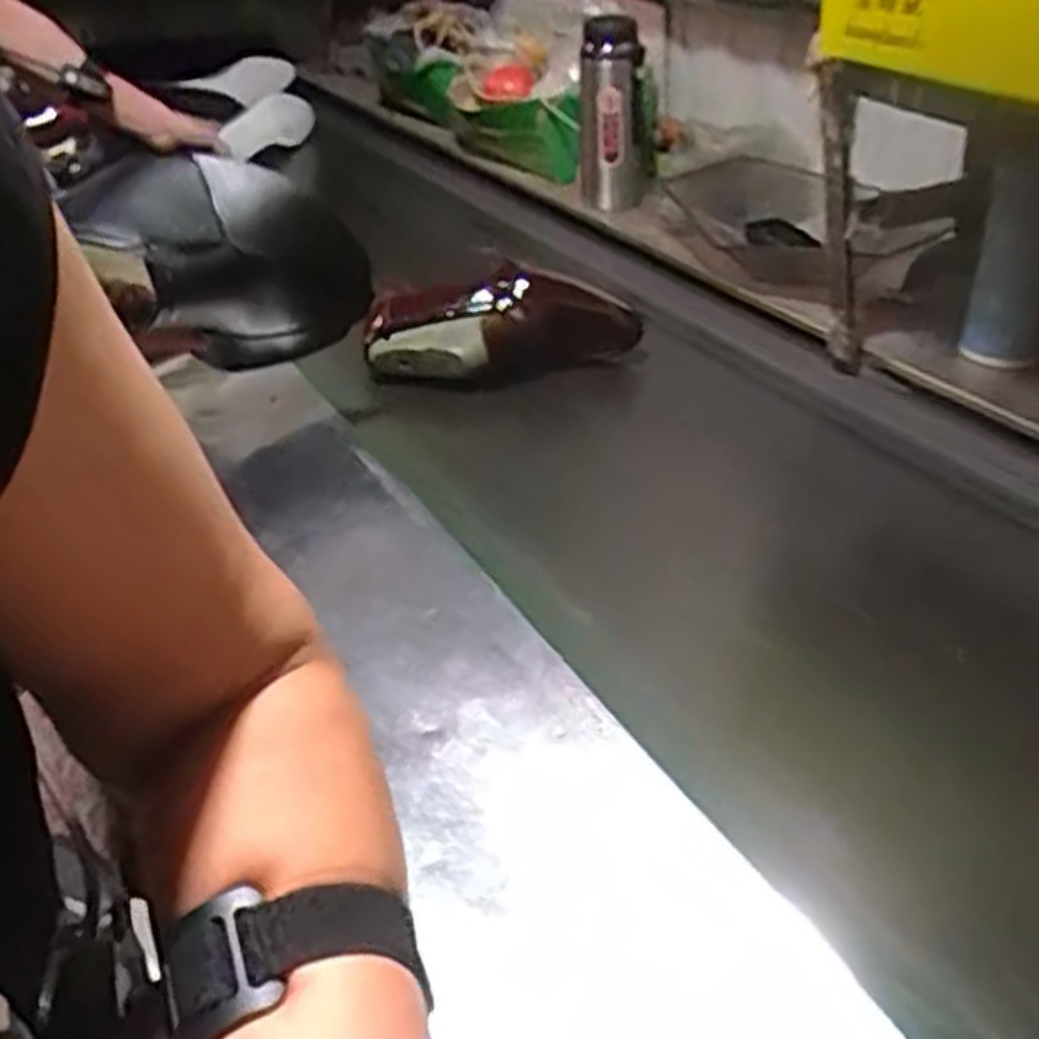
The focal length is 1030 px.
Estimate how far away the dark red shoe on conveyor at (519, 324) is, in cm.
98.1
